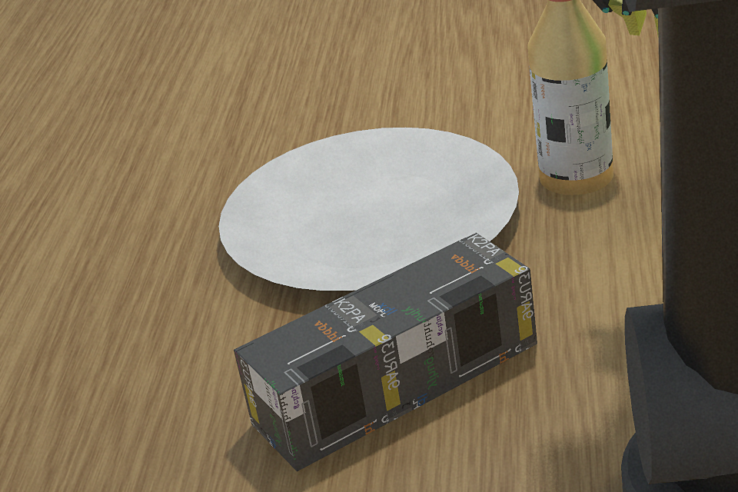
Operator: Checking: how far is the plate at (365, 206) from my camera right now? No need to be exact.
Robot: Looks like 1.3 m.
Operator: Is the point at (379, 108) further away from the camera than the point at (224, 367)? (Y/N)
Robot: Y
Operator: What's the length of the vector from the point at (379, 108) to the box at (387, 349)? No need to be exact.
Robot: That's roughly 0.5 m.
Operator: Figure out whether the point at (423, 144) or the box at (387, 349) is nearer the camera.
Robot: The box at (387, 349) is nearer the lens.
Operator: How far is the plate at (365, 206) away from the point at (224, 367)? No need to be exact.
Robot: It's about 0.2 m.
